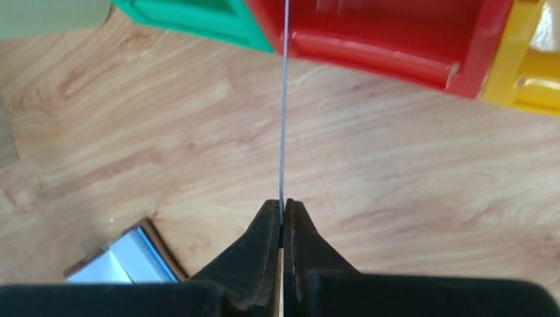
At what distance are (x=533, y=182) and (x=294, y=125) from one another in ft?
0.525

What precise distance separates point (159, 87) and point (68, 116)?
144mm

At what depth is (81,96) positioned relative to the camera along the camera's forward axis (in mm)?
409

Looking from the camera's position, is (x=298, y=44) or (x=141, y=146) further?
(x=141, y=146)

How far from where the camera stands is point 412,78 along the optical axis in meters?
0.215

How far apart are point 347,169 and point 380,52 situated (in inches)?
4.25

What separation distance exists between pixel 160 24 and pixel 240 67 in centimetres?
6.5

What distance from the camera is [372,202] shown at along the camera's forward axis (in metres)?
0.299

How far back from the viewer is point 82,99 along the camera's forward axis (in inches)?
16.18

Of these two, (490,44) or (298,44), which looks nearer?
(490,44)

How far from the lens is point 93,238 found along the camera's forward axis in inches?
19.81

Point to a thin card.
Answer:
(284, 75)

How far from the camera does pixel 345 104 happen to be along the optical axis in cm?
28.0

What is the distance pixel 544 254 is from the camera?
256 millimetres

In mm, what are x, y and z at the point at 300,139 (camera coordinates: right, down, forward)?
(16, -14, 308)

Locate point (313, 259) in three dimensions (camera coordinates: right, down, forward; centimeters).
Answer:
(0.7, 2.2, 8.7)

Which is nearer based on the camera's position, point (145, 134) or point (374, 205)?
point (374, 205)

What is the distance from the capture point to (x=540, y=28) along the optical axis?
0.211 meters
